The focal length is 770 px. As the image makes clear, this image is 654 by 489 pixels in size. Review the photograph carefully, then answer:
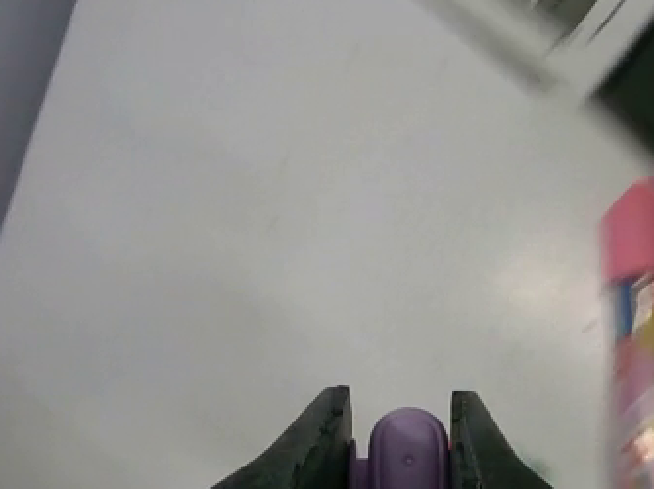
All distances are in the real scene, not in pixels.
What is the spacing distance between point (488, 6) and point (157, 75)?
1.226ft

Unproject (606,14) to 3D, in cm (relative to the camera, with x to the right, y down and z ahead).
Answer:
(7.7, -6.4, 20.9)

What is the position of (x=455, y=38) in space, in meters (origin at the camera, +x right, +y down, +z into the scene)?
(0.068, -0.108, 0.406)

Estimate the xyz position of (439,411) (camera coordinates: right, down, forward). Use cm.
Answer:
(5.4, 8.0, 36.2)

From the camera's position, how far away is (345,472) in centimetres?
9.8

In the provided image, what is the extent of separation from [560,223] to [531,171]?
3.2cm

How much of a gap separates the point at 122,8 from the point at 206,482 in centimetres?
36.4

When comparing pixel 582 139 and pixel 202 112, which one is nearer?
pixel 582 139

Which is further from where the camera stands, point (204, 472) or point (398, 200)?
point (204, 472)

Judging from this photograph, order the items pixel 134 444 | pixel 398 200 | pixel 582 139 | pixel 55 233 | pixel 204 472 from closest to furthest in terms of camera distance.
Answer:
pixel 582 139 → pixel 398 200 → pixel 204 472 → pixel 134 444 → pixel 55 233

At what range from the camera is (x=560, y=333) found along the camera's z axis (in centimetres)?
33.0

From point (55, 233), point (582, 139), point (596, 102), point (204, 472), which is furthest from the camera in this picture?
point (55, 233)

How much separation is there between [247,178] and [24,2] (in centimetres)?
31.5

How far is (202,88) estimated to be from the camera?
0.533 meters

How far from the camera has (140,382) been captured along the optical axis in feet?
1.674

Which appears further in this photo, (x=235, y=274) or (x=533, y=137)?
(x=235, y=274)

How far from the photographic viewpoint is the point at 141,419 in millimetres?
501

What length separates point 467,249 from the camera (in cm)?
37.2

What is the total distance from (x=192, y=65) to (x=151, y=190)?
0.291ft

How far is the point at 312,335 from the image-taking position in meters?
0.424

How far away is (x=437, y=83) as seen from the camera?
1.334ft

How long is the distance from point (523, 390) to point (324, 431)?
240mm

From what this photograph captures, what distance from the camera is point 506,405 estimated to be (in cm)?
34.0
